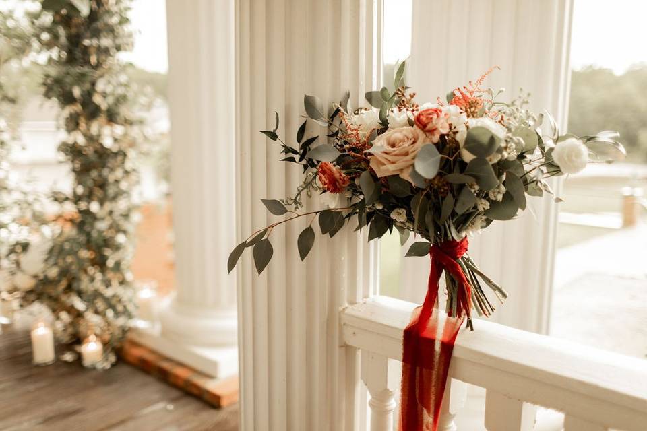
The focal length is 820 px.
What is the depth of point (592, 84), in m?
1.61
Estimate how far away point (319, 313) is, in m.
1.46
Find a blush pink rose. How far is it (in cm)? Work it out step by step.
Location: (397, 151)
Opposite edges: (375, 172), (420, 130)
Apparent size = √((420 - 375)² + (172 - 130)²) = 62 px
Actual size ≈ 8.9 cm
Distance = focal length · actual size / apparent size = 820 · 8.9 / 62 = 117.7 cm
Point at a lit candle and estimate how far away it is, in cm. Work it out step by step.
Location: (42, 343)
Opposite edges: (40, 320), (44, 364)
Apparent size = √((44 - 40)² + (364 - 320)²) = 44 px
Actual size ≈ 12.9 cm
Distance = focal length · actual size / apparent size = 820 · 12.9 / 44 = 240.4 cm
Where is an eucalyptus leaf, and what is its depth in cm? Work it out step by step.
Location: (515, 189)
Opposite edges: (508, 172), (525, 209)
Apparent size = √((525 - 508)² + (209 - 172)²) = 41 px
Actual size ≈ 6.0 cm
Distance = focal length · actual size / apparent size = 820 · 6.0 / 41 = 120.0 cm
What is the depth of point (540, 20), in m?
1.50
